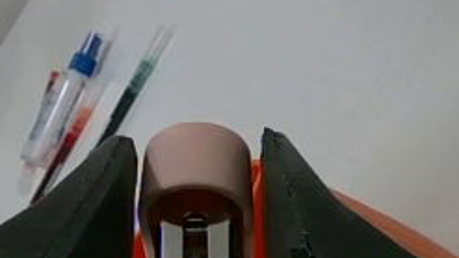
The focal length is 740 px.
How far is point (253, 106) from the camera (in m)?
0.431
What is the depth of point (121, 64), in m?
0.640
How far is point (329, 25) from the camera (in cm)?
40.5
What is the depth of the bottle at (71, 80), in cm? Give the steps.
Physical size ≈ 13.3 cm
Endpoints: (30, 165), (95, 32)
Apparent size = √((95 - 30)² + (165 - 32)²) = 148 px
Distance from the camera = focal length · physical size / apparent size = 740 · 13.3 / 148 = 66.5 cm
